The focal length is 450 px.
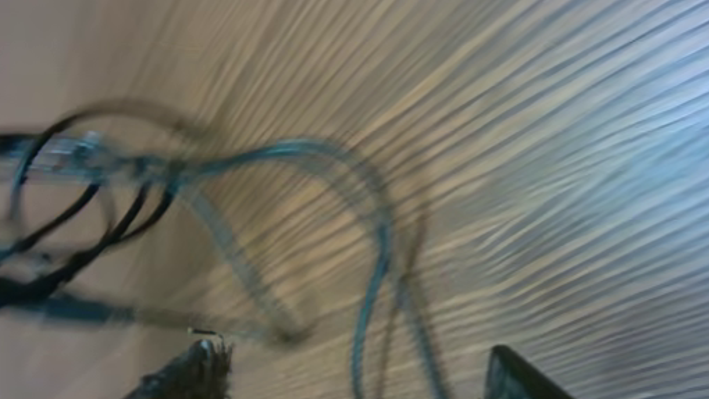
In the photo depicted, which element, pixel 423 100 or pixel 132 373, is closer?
pixel 423 100

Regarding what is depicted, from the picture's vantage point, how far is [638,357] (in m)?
0.143

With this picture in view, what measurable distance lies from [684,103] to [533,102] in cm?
4.7

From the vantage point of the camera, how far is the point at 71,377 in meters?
0.602

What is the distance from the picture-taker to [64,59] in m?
0.594

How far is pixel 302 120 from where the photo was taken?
26.0cm

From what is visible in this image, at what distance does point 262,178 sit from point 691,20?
22.7 centimetres

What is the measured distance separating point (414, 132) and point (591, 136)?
75 mm

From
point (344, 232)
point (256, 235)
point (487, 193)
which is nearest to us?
point (487, 193)

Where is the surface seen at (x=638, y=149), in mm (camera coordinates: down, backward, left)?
(-16, -143, -92)

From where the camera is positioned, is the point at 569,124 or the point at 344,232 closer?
the point at 569,124

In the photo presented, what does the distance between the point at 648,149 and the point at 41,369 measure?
88.1cm

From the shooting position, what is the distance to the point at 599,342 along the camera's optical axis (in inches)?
5.97

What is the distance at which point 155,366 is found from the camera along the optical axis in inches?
16.08

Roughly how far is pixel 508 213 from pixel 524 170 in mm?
18

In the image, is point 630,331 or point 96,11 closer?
point 630,331

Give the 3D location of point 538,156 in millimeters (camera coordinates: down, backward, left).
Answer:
(-16, -166, -68)

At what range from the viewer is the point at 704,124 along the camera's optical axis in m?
0.131

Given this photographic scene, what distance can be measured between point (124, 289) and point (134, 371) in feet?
0.266

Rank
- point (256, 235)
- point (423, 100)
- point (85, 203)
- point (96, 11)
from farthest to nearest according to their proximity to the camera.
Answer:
point (85, 203) > point (96, 11) > point (256, 235) > point (423, 100)

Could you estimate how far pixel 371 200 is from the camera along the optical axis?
0.223 meters

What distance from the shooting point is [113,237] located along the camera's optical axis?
479 millimetres

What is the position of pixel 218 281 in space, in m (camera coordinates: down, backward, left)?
(0.059, -0.327, 0.098)
